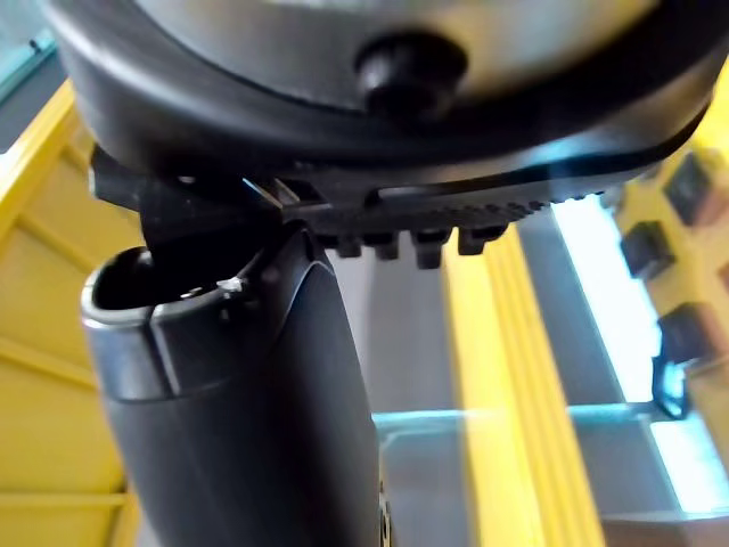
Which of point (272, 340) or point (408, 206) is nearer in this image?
point (272, 340)

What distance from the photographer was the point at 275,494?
61 millimetres

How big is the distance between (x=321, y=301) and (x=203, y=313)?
2.5 centimetres

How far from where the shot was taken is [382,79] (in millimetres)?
50

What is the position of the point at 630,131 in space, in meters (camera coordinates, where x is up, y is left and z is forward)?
(0.027, -0.047, 0.062)

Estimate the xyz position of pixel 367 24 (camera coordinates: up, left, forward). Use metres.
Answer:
(0.035, 0.001, 0.047)

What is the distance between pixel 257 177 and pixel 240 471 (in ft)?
0.172

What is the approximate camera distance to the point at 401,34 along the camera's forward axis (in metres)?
0.048

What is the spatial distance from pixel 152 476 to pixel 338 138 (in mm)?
66

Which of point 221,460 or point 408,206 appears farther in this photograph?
point 408,206

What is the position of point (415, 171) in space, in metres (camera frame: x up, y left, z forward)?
(0.020, -0.008, 0.063)

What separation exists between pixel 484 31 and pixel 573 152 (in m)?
0.030

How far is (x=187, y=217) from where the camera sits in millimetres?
70

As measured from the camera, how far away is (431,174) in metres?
0.064

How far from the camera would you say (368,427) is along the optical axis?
9.0cm

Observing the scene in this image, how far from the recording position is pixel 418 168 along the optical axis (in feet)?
0.205

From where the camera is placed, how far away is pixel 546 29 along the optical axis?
0.050 m

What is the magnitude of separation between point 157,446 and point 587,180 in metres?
0.095

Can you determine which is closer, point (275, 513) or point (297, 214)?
point (275, 513)

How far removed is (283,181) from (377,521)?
90 millimetres

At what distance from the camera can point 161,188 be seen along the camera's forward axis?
70 mm
